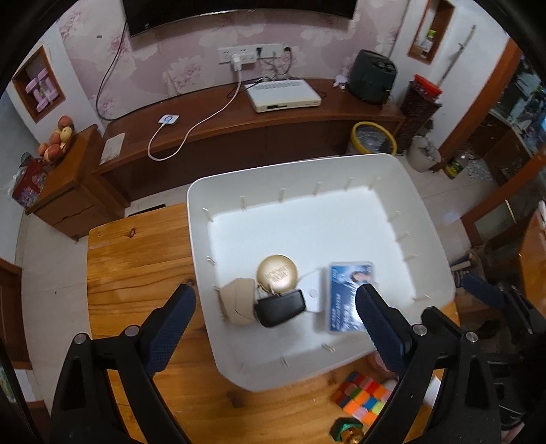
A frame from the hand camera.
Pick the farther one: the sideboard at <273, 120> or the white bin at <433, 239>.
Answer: sideboard
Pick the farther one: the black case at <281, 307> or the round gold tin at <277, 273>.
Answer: round gold tin
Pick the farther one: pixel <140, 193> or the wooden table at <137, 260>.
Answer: pixel <140, 193>
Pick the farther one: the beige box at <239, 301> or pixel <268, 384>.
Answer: beige box at <239, 301>
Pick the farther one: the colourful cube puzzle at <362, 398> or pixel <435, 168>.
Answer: pixel <435, 168>
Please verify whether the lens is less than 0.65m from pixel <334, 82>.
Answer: No
